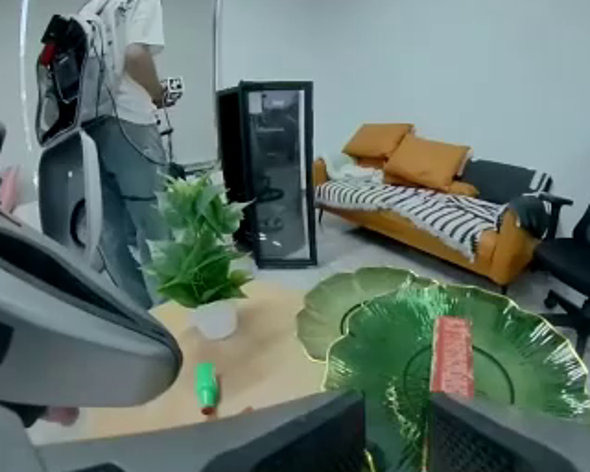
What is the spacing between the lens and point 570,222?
111.7 cm

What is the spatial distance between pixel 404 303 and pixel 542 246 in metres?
1.024

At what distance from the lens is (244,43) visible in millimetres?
2581

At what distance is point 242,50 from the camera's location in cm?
259.8

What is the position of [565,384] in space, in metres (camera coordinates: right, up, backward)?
(0.143, -0.084, -0.092)

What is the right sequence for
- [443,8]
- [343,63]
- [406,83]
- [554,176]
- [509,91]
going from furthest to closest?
[343,63] > [406,83] > [443,8] > [509,91] > [554,176]

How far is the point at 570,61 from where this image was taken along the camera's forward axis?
0.925m

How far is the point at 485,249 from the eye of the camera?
1076 millimetres

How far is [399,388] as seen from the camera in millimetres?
131

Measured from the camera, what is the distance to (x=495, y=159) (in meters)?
1.495

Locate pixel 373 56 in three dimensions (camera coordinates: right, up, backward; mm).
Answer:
(580, 1594, -2191)

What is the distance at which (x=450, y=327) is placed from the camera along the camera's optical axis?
147 mm

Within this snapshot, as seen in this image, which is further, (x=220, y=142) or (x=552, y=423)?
(x=220, y=142)

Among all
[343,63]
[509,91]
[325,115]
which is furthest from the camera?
[325,115]

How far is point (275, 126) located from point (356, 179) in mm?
887

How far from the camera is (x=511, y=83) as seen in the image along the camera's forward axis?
1.275m

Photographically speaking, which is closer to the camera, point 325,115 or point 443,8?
point 443,8

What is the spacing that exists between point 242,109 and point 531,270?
198.4 cm

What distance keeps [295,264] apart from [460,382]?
165.3 cm

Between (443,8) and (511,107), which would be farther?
(443,8)

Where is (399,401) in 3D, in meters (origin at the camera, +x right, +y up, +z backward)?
(0.050, -0.088, -0.126)

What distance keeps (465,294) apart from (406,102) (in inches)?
89.96

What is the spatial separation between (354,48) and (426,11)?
0.795 meters
